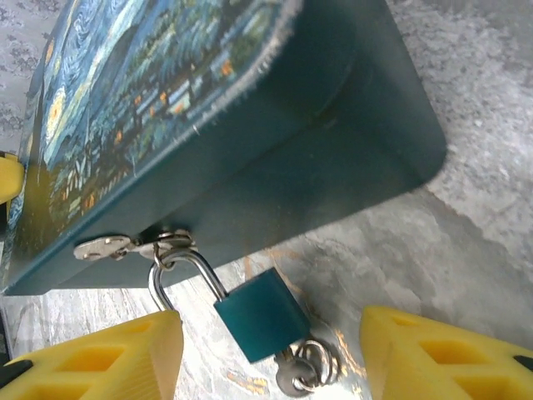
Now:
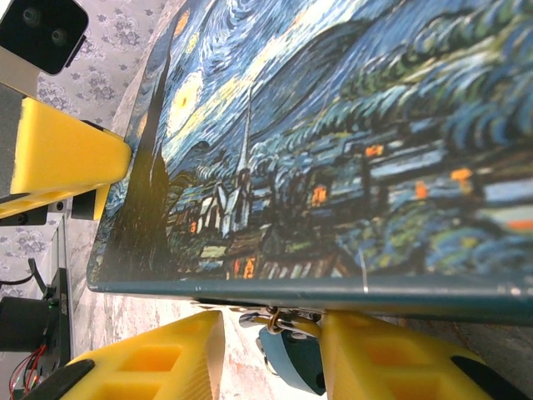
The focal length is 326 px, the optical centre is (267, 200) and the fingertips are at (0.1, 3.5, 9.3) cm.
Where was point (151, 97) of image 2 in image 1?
[34, 118]
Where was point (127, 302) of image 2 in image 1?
[62, 321]
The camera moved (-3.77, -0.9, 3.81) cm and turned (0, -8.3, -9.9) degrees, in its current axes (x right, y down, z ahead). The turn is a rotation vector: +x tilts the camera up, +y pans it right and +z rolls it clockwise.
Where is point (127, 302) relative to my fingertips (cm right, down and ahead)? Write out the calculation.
Match in image 1: (62, 321)
Lens distortion: small
Corrected for the turn = (62, 321) rotated by (0, 8.3, 9.9) degrees = (107, 281)
Parallax in y = 281 − 302 = -21 px
Pixels from centre = 281 − 200 = 81 px
Depth = (focal length × move down − pixels from centre × move ahead) / parallax = (326 × (-0.9) − 81 × 3.81) / (-21) = (-293.4 − 308.61) / (-21) = -602.01 / (-21) = 28.7 cm
Right of the camera = (x − centre x) × depth / focal length = (127 − 267) × 28.7 / 326 = -12.3 cm
Down from the camera = (y − centre y) × depth / focal length = (302 − 200) × 28.7 / 326 = 9.0 cm
From the fingertips = (right, down, depth) − fingertips = (-12.3, 9.0, 28.7) − (0.1, 3.5, 9.3) = (-12.4, 5.5, 19.4) cm
Between the fingers? no
